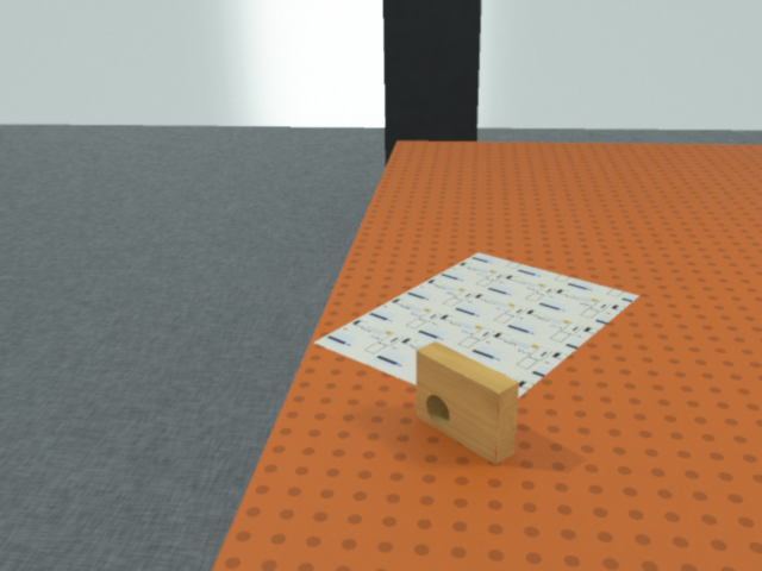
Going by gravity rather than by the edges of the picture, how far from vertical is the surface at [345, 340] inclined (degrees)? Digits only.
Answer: 90
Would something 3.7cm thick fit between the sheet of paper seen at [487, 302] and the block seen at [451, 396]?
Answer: No.
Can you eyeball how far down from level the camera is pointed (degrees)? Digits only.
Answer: 24
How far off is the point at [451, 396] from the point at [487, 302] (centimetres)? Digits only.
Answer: 25.5
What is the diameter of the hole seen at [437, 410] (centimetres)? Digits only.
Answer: 2.6
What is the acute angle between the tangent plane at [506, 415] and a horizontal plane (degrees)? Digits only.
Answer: 90
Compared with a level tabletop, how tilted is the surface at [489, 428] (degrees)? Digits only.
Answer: 90
